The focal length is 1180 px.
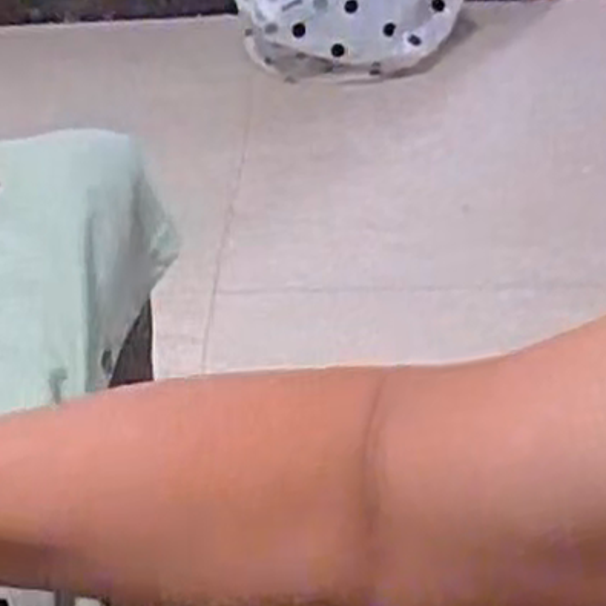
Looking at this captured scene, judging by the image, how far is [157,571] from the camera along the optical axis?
402 millimetres

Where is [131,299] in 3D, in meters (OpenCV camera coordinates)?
(-0.103, -0.002, 0.705)

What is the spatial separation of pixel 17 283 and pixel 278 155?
3.391 feet

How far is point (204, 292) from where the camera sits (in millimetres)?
1463

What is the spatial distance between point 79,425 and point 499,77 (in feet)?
5.03

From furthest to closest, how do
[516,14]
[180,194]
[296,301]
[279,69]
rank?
[516,14]
[279,69]
[180,194]
[296,301]

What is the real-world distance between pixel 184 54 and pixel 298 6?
213 millimetres

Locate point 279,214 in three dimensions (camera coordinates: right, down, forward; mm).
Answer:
(-30, -115, 1536)

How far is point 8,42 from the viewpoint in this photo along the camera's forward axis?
2.04 meters

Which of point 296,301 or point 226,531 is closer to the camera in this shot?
point 226,531

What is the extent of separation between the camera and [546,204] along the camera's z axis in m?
1.56

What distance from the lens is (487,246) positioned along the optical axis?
147.9cm

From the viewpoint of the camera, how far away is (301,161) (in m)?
1.63

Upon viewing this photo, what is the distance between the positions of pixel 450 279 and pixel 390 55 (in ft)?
1.64

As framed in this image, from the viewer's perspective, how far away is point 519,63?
1.86 meters

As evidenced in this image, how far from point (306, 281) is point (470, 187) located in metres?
0.30

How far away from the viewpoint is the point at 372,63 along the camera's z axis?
1779 millimetres

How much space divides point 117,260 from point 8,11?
4.869 ft

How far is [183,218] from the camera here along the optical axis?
153.9 centimetres

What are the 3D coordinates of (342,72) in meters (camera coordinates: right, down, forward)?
(0.059, -0.345, 1.785)

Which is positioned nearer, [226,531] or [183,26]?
[226,531]

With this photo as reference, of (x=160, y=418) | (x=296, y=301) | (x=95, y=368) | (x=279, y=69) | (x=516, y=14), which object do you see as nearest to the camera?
(x=160, y=418)

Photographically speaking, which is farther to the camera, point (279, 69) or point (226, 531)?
point (279, 69)
